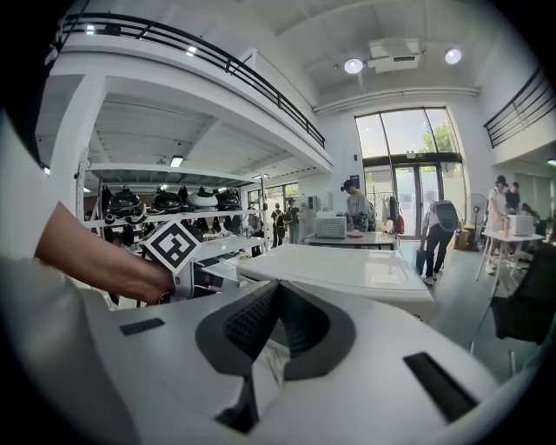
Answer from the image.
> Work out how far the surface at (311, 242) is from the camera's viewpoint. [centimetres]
about 166.6 cm
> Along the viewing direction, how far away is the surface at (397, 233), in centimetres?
about 313.5 cm
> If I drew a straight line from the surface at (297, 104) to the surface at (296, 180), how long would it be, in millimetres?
about 2836 mm
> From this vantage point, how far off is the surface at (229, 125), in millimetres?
about 1979 mm
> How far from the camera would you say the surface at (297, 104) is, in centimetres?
about 333.7 cm
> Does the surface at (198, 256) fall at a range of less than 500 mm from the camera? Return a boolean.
false
